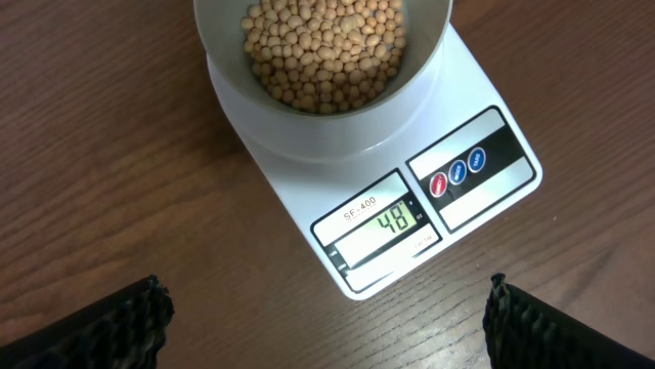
1. I want to know how far the pale bowl near (328, 118) is from the camera. In cm, please. Round it.
15 cm
2. Is the camera closer to the spot at pixel (288, 142) than to the display near (381, 228)? Answer yes or no.
yes
3. From where this photo was taken, how far away is the white scale near (466, 154)? In cm, please. Round it.
21 cm
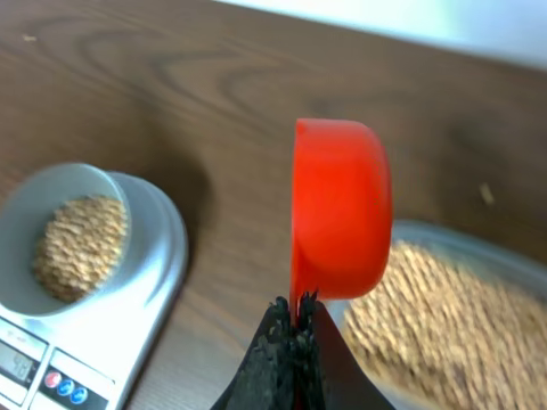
4. I want to know how far the red scoop near (341, 205) is from the camera. In cm, please. Round it.
10 cm
5. Is the camera closer to the spot at pixel (389, 51) than to the spot at pixel (8, 207)? Answer yes or no.
no
6. From where this photo was taken, how far away is the spot at pixel (515, 219)? In cm, please. Round it.
31 cm
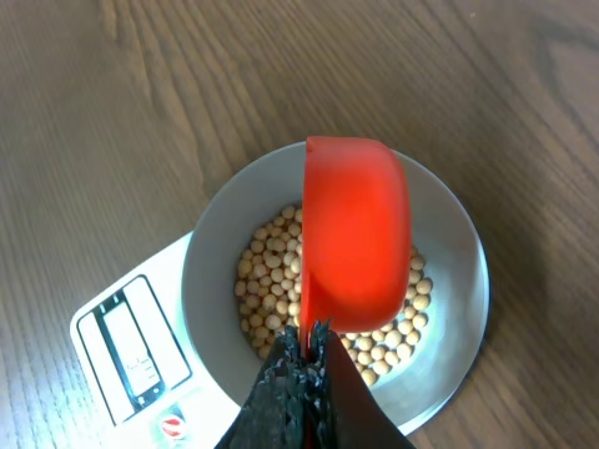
7. I want to know how far the red scoop near (355, 231) is from the camera. In cm, please. Round it.
11 cm
8. Is the camera closer to the spot at pixel (119, 252) than to the bowl near (462, 311)? Answer yes or no.
no
9. From where this photo was taken, how far away is the beans near (267, 281)? In cm, please. Round it.
20 cm
